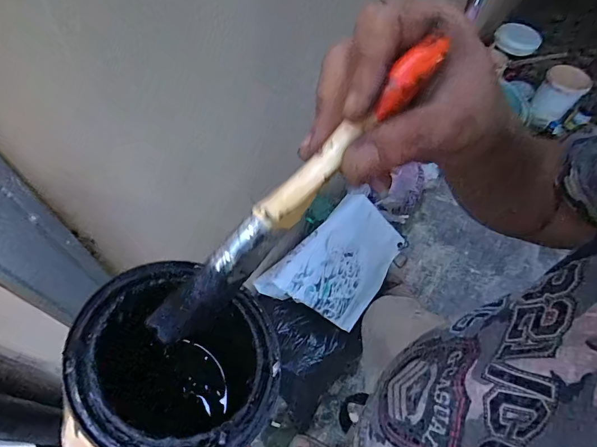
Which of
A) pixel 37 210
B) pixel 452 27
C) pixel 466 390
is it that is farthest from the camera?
pixel 37 210

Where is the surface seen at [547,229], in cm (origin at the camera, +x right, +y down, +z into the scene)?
(22.4, 0.6, 34.3)

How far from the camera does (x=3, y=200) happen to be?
29.2 centimetres

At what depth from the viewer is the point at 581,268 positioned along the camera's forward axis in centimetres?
24.3

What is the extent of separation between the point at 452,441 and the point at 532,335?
0.09m

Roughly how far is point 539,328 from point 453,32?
188 millimetres

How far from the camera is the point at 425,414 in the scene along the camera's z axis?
283 millimetres

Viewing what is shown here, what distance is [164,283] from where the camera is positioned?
0.21 metres

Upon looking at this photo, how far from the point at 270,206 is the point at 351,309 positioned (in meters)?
0.88

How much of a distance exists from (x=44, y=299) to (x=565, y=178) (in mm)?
494

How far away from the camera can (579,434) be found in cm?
18.1

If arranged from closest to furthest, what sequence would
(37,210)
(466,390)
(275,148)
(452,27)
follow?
(452,27), (466,390), (37,210), (275,148)

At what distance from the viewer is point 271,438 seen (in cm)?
111.5

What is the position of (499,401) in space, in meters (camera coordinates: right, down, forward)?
(0.127, 0.113, 0.239)

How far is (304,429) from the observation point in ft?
3.69

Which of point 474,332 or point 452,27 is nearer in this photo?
point 452,27

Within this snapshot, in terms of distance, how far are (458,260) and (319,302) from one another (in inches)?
23.56

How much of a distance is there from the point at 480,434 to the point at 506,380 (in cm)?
4.0

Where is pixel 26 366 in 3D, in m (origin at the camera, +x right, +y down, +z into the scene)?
(-0.327, 0.172, 0.432)

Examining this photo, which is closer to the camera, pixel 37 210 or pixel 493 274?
pixel 37 210

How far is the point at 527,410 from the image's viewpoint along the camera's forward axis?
0.732 ft

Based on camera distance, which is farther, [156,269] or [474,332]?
[474,332]

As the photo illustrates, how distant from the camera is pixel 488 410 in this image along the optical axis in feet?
0.80
